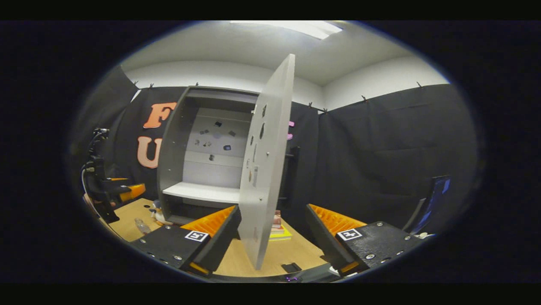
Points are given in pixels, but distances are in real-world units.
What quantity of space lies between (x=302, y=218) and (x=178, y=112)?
1373 mm

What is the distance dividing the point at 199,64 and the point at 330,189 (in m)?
2.267

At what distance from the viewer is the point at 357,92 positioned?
1437 millimetres

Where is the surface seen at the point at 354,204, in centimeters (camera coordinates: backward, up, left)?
(-85.7, -46.7, -67.0)

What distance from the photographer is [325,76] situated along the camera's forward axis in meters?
1.831

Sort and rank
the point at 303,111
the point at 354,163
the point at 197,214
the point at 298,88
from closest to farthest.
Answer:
the point at 197,214 < the point at 354,163 < the point at 303,111 < the point at 298,88

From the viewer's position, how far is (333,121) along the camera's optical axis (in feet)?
4.063

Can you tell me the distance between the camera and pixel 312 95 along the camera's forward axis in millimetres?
2055

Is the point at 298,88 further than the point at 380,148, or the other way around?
the point at 298,88

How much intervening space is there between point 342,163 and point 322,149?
279mm

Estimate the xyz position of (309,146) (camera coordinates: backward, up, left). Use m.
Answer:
(-1.269, 0.066, -0.378)

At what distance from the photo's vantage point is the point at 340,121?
1.153 meters

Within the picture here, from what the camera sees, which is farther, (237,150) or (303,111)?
(303,111)

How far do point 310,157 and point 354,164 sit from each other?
1.403ft

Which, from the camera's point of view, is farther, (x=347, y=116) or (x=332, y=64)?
(x=332, y=64)

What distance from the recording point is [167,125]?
0.456 m

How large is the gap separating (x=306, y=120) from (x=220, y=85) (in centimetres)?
111.8

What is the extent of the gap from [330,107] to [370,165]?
1.463 m

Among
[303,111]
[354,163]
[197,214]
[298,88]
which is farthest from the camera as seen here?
[298,88]

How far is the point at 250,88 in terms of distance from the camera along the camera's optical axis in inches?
61.19

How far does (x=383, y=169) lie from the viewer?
724 mm

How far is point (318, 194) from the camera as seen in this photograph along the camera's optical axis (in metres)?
1.207

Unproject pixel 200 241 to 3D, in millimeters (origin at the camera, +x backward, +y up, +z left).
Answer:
(-60, -64, 45)
